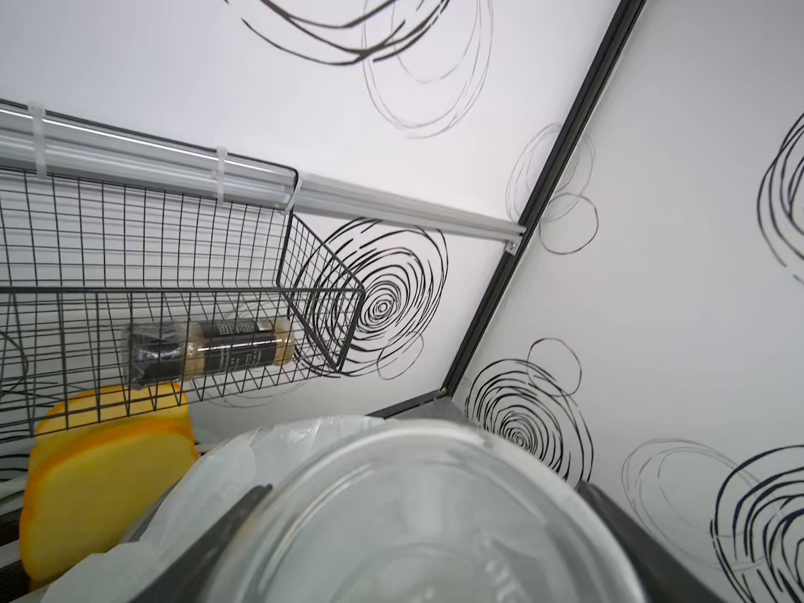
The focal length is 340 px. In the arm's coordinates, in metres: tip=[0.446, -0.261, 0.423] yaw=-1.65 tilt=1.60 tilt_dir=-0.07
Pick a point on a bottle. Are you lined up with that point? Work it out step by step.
Bottle: at (198, 348)
Spot straight below the gripper: (421, 495)
Gap right in the picture ≈ -0.131 m
Gap up in the picture ≈ 0.133 m
Picture right, in the arm's axes = (cos(yaw), sin(yaw)) = (cos(-1.65), sin(-1.65)) = (-0.079, -0.997)
Picture up, in the arm's axes = (-sin(yaw), cos(yaw)) = (0.997, -0.079)
Move = gap right × picture right + gap up × picture up = -0.131 × (-0.079, -0.997) + 0.133 × (0.997, -0.079) = (0.143, 0.120) m
New position = tip + move = (0.446, -0.261) + (0.143, 0.120) = (0.589, -0.141) m
Length of the move = √(0.143² + 0.120²) = 0.187 m
Lined up (within 0.02 m)? 0.187 ≥ 0.02, so no
